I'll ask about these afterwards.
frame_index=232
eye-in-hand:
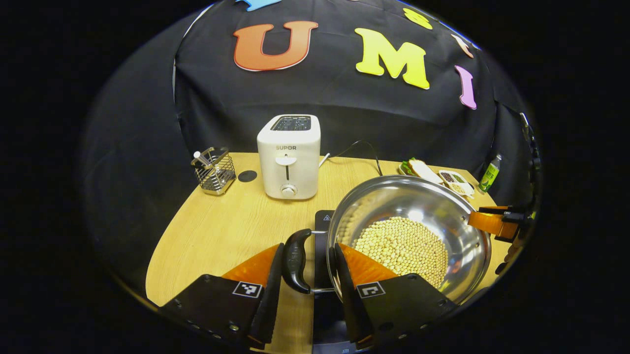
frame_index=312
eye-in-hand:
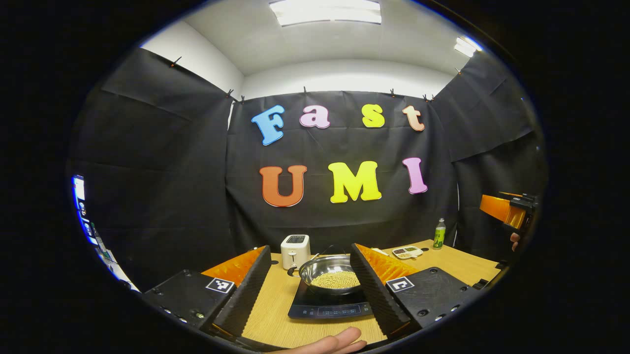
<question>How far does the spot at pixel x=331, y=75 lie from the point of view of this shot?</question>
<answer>about 66.2 inches</answer>
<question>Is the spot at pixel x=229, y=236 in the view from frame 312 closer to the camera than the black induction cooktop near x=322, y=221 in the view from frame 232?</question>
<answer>no</answer>
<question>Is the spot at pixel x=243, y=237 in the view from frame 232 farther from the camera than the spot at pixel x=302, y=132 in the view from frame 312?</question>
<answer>no</answer>
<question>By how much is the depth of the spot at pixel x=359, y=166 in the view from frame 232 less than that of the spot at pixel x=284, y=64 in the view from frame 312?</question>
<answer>57.7 inches</answer>
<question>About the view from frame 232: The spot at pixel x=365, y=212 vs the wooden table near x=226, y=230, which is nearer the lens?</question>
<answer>the spot at pixel x=365, y=212</answer>
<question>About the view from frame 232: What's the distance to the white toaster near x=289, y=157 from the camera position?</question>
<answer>about 11.2 inches</answer>
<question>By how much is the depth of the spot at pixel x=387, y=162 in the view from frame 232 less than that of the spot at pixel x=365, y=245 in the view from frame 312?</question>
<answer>15.3 inches</answer>
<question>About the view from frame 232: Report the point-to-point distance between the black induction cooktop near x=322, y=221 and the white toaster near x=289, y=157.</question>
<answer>about 5.6 inches</answer>
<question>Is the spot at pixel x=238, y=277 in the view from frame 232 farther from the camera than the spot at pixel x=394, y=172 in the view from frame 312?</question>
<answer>no</answer>
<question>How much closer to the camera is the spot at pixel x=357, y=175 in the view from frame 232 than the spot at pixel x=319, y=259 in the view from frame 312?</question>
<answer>3.0 inches</answer>
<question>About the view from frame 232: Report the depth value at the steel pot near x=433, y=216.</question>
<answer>about 8.8 inches</answer>
